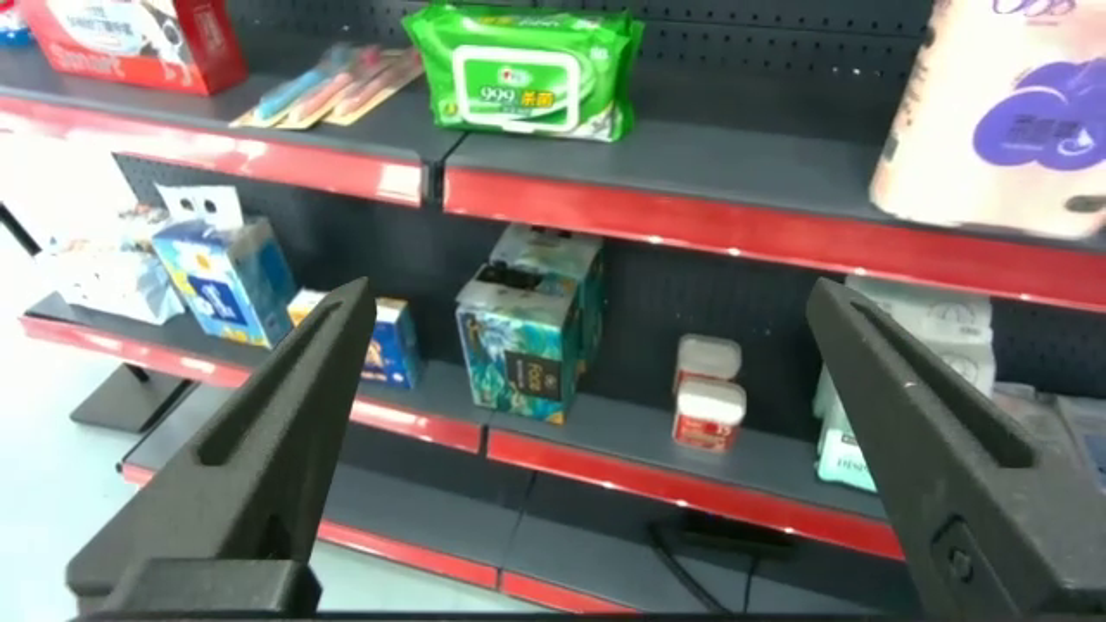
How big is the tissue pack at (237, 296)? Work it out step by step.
Real size ≈ 18.4 cm
Edge pixels: (206, 223), (258, 344)
Size in pixels = √((258 − 206)² + (344 − 223)²) = 132 px
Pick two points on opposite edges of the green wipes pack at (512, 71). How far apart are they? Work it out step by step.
Real size ≈ 18.5 cm
Edge pixels: (425, 67), (627, 77)
Size in pixels = √((627 − 425)² + (77 − 67)²) = 202 px
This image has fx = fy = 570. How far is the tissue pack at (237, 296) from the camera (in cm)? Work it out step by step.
Distance from the camera = focal length × real size ÷ size in pixels = 570 × 18.4 ÷ 132 = 79.5 cm
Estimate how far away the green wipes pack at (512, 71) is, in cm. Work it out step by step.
Distance from the camera = focal length × real size ÷ size in pixels = 570 × 18.5 ÷ 202 = 52.2 cm
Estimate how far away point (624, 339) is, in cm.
88.8
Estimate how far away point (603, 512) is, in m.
1.050
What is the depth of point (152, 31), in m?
0.586
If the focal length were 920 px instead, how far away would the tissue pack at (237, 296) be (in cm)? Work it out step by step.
Distance from the camera = focal length × real size ÷ size in pixels = 920 × 18.4 ÷ 132 = 128.2 cm
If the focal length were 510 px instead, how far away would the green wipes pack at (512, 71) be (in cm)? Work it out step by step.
Distance from the camera = focal length × real size ÷ size in pixels = 510 × 18.5 ÷ 202 = 46.7 cm
